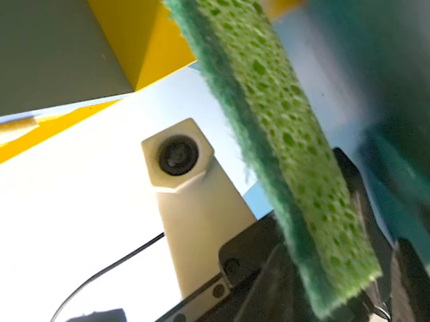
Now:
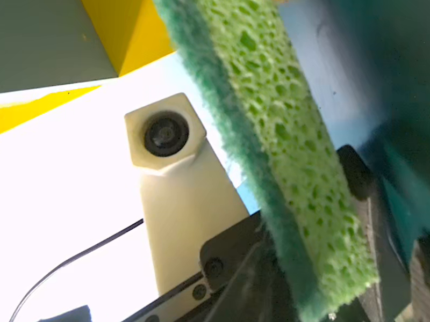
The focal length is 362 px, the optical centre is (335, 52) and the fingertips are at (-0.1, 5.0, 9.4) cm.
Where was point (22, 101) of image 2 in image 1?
[56, 115]
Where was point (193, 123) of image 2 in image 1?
[202, 144]
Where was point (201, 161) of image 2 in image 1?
[211, 177]
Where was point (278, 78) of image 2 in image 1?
[283, 95]
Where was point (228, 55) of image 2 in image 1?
[244, 78]
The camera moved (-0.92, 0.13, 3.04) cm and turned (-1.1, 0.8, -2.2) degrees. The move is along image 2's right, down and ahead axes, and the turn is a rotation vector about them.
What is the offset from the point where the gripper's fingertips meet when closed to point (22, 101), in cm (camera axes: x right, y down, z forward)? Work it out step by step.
Same point in image 1: (56, 115)
Lens distortion: small
Corrected for the turn = (56, 115) rotated by (1.1, -0.8, 2.2) degrees = (47, 98)
Shift in x = 47 − 22 = 25 px
Pixels from centre = 47 − 335 = -288 px
Depth = (focal length × move right − pixels from centre × move ahead) / shift = (362 × (-0.92) − (-288) × 3.04) / 25 = (-333.04 − (-875.52)) / 25 = 542.48 / 25 = 21.7 cm
Right of the camera = (x − centre x) × depth / focal length = (22 − 335) × 21.7 / 362 = -18.8 cm
Down from the camera = (y − centre y) × depth / focal length = (101 − 52) × 21.7 / 362 = 2.9 cm
From the fingertips = (right, down, depth) − fingertips = (-18.8, 2.9, 21.7) − (-0.1, 5.0, 9.4) = (-18.7, -2.1, 12.3) cm
Would closing now pinch that exact spot? no
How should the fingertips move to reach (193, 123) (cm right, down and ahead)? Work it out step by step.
Same point in image 1: (202, 144)
Lens distortion: small
Corrected for the turn = (202, 144) rotated by (1.1, -0.8, 2.2) degrees = (194, 132)
Shift in y = 132 − 123 = 9 px, too small to triangulate
Depth by eye ≈ 18.3 cm
Right of the camera ≈ -7.2 cm
Down from the camera ≈ 3.4 cm
From the fingertips = (right, down, depth) − fingertips = (-7.2, 3.4, 18.3) − (-0.1, 5.0, 9.4) = (-7.1, -1.6, 8.9) cm
Would closing now pinch that exact spot? no
